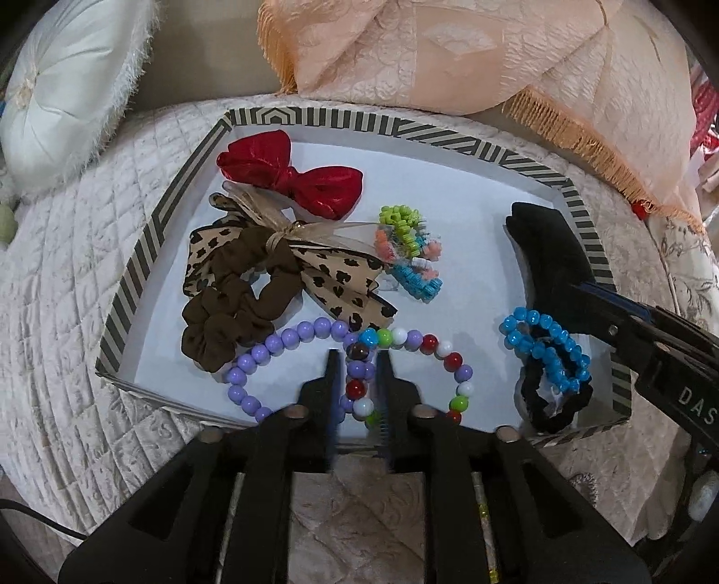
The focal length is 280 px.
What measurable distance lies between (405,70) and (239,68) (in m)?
0.225

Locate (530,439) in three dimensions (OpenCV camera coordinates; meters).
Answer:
(0.106, 0.088, 0.127)

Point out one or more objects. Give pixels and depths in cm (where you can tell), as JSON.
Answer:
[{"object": "tray", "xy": [148, 252], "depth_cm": 13.2}, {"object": "purple bead bracelet", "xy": [279, 342]}, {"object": "multicoloured bead bracelet", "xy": [407, 373]}]

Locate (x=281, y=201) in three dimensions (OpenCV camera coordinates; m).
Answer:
(-0.046, -0.058, 0.161)

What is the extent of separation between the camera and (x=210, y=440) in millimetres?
63

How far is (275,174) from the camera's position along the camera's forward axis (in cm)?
16.4

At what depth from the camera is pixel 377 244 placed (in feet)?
0.539

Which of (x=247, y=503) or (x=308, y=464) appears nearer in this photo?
(x=247, y=503)

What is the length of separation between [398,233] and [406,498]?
0.152 metres

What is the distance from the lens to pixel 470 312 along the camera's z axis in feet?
0.534

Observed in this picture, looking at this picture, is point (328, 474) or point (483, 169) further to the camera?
point (483, 169)

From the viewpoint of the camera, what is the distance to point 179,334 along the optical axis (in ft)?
0.456

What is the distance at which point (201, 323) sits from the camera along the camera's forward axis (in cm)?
12.5

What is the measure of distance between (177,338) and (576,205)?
1.100 feet

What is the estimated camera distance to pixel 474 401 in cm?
14.0

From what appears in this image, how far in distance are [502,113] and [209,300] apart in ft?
1.196

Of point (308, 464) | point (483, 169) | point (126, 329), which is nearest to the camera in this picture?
point (308, 464)

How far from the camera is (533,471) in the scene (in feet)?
0.168
